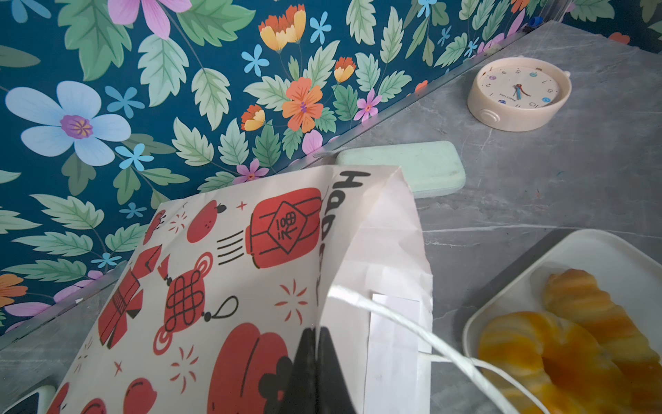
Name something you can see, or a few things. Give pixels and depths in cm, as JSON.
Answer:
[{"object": "bag", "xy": [214, 268], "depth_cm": 15.4}]

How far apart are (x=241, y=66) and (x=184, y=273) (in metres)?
0.238

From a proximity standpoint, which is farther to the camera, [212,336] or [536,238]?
[536,238]

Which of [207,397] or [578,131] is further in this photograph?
[578,131]

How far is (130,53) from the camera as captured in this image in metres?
0.227

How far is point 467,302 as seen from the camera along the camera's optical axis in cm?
26.0

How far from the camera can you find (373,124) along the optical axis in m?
0.436

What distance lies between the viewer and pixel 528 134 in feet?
1.163

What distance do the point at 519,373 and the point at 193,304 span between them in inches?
9.94

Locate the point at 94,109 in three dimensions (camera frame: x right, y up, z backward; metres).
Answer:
(-0.232, 0.099, -0.240)

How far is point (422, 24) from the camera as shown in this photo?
1.223 ft

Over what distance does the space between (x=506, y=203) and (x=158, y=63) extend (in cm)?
44.6

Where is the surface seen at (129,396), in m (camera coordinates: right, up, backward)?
(-0.112, -0.103, -0.136)

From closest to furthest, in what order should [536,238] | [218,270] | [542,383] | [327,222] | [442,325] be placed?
1. [327,222]
2. [218,270]
3. [542,383]
4. [442,325]
5. [536,238]

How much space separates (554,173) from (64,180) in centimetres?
62.1

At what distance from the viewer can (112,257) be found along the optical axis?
364 millimetres

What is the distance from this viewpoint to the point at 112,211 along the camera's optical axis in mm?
316

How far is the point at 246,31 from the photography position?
26.2 cm
